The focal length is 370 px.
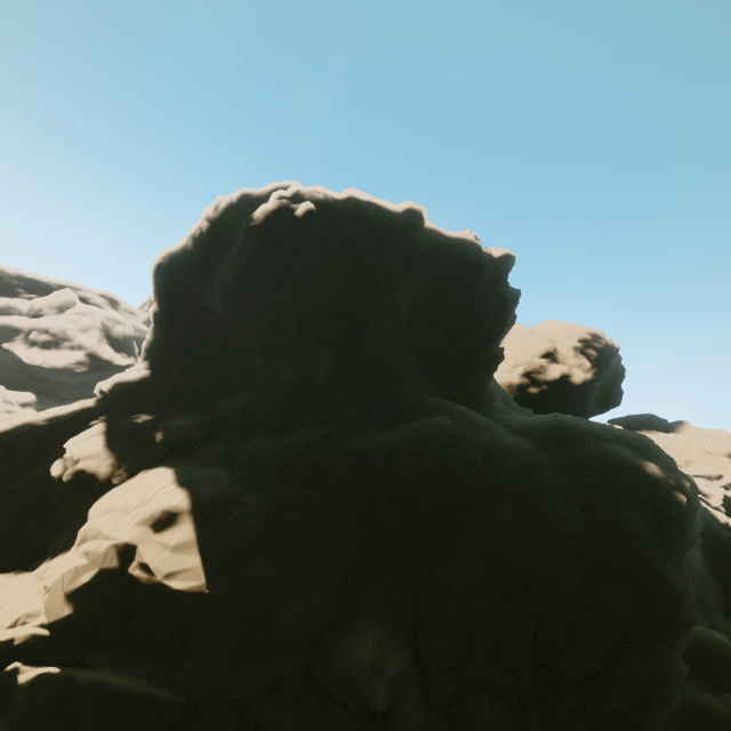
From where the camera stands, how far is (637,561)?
64.1ft

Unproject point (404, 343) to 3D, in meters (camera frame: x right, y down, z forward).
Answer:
(3.71, -2.10, 34.41)

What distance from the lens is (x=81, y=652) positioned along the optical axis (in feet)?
61.3

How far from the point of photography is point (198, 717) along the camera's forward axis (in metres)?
18.6

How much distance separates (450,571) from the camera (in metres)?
22.0

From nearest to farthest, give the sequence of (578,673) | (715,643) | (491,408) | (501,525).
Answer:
(578,673), (501,525), (715,643), (491,408)

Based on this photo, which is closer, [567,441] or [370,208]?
[567,441]

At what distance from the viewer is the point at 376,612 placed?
2155cm

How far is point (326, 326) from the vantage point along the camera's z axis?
30250 millimetres

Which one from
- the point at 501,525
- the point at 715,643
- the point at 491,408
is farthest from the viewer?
the point at 491,408

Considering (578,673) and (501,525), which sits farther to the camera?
(501,525)

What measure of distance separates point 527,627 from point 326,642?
35.0ft

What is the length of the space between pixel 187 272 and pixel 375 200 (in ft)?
56.7

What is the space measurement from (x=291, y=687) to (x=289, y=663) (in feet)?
3.35

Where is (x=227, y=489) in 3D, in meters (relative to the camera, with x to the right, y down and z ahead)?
(-9.04, 8.14, 24.02)

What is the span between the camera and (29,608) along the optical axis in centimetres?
1864

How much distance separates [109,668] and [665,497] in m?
32.0

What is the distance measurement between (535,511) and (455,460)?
5865mm

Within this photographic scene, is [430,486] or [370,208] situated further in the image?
[370,208]

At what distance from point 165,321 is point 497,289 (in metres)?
33.1

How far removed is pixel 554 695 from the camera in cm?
1811

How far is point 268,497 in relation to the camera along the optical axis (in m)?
24.5

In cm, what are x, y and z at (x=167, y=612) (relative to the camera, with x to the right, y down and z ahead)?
(-1007, 1257, 1858)
